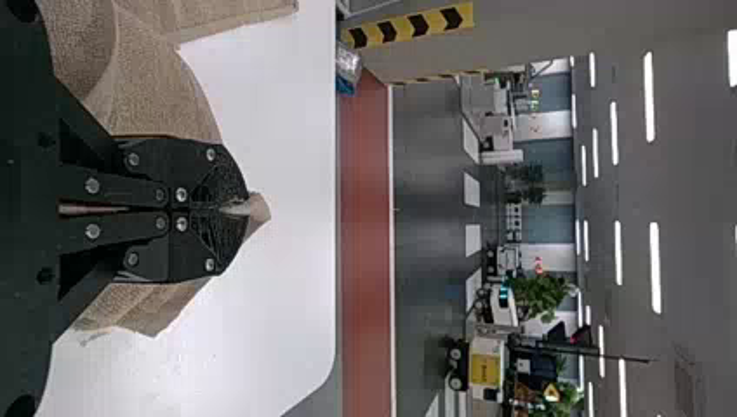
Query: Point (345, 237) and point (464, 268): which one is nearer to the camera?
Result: I'd say point (345, 237).
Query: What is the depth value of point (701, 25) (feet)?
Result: 6.9 feet from the camera.
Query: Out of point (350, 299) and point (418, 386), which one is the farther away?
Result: Point (418, 386) is further away.
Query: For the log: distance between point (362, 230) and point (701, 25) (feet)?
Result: They're about 7.6 feet apart.
